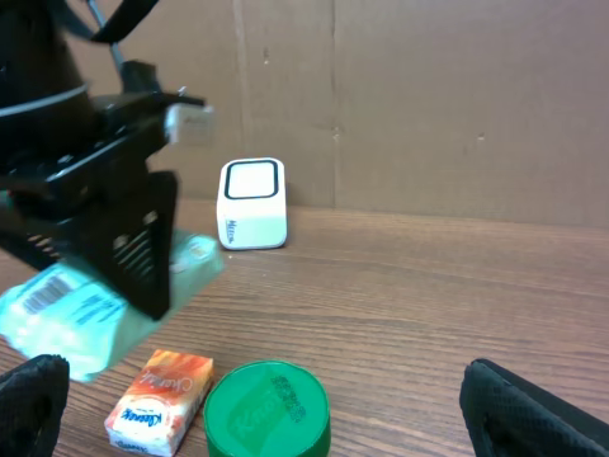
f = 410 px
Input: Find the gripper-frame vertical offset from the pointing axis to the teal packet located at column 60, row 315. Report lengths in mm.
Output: 45 mm down
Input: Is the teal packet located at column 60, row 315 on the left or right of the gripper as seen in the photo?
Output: left
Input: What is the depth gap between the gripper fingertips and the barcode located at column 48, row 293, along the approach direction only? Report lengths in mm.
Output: 93 mm
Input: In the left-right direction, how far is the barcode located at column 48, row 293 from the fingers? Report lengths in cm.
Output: 10.5 cm to the left
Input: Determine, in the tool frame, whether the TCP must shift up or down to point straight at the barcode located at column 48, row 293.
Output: down
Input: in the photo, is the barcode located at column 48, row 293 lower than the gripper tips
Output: no
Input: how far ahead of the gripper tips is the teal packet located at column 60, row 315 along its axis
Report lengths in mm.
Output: 83 mm
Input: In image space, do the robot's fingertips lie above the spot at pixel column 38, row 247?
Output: no
